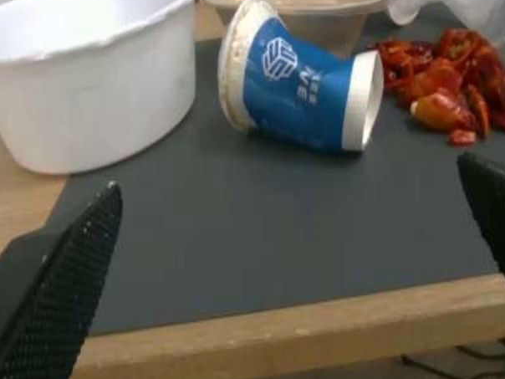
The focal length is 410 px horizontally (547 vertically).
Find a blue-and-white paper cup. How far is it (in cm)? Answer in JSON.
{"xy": [285, 88], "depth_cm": 30.3}
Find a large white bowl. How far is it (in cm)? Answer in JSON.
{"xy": [79, 67], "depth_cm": 30.6}
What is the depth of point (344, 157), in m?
0.32
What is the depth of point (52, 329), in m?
0.08
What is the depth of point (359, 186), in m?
0.29
